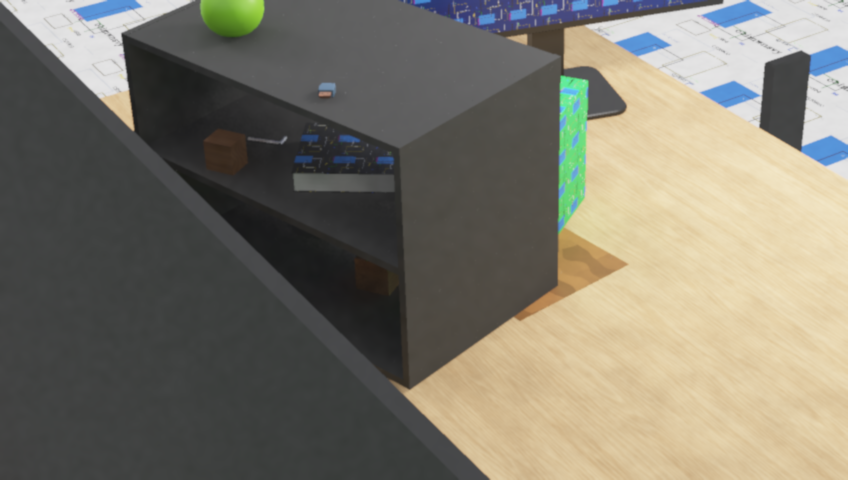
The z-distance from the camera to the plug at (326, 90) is two hundred five centimetres.
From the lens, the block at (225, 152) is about two hundred twenty-two centimetres away.
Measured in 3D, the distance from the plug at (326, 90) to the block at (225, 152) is twenty-three centimetres.
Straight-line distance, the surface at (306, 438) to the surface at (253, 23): seventy-seven centimetres.
